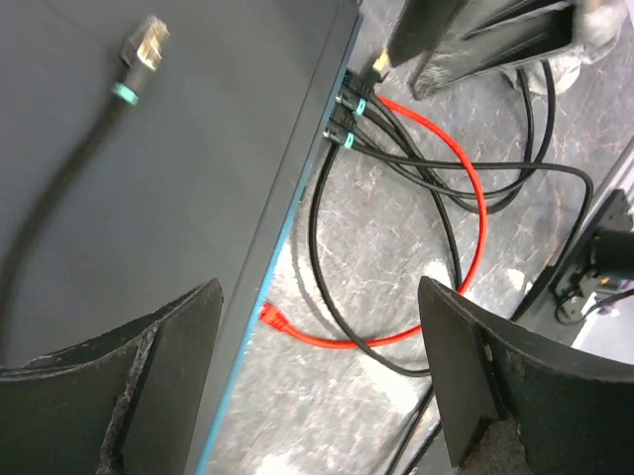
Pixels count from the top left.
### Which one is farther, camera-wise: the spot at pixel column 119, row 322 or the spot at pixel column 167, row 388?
The spot at pixel column 119, row 322.

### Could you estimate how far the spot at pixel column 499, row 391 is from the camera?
8 cm.

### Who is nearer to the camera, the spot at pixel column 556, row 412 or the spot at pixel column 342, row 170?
The spot at pixel column 556, row 412.

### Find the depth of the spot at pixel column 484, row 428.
9 cm.

